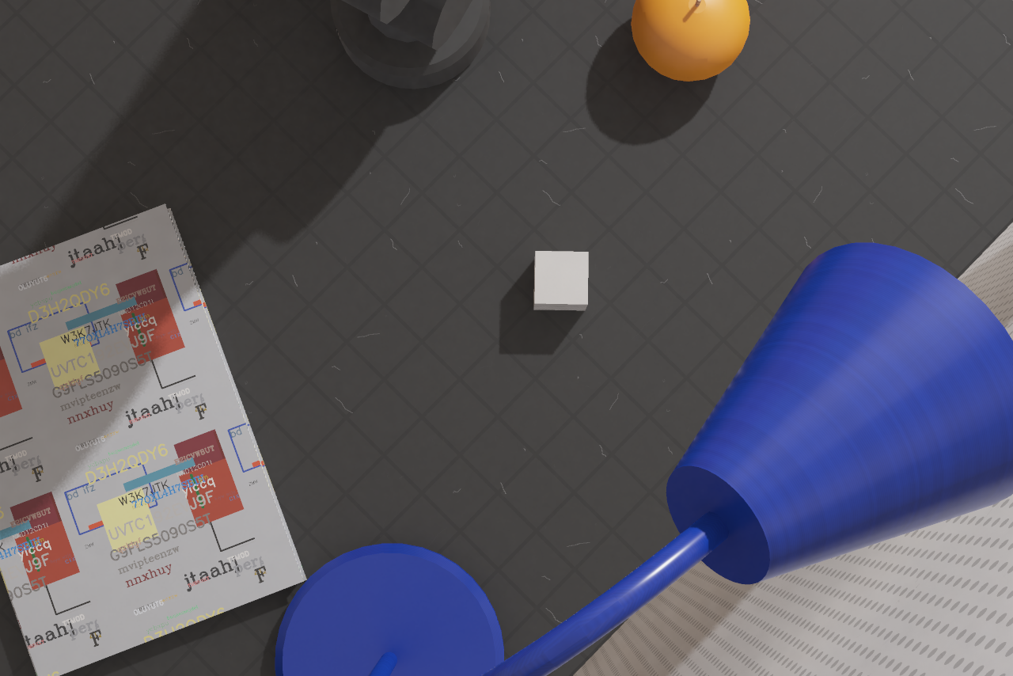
Q1. Looking at this photo, what's the depth of the block located at (560, 280) (centimetres)? Roughly is fine. Return JSON.
A1. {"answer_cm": 86}

Q2. Give me the range from the camera to the spot at (104, 222). (in centimetres) Roughly is fine. Return JSON.
A2. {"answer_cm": 90}

Q3. Measure the straight-line distance from the spot at (373, 119) to the block located at (560, 280). (in centimetres) Roughly is fine. Return JSON.
A3. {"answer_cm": 15}

Q4. Estimate depth: the spot at (373, 119). (in centimetres) Roughly is fine. Return JSON.
A4. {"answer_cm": 90}

Q5. Quick one: depth of the spot at (430, 143) (centimetres)? Roughly is fine. Return JSON.
A5. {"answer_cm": 90}

Q6. Camera distance of the spot at (375, 382) (centimetres)? Roughly is fine. Return JSON.
A6. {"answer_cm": 89}

Q7. Can you measure the spot at (430, 143) to the spot at (104, 222) (centimetres)? Roughly is fine. Return JSON.
A7. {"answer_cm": 20}

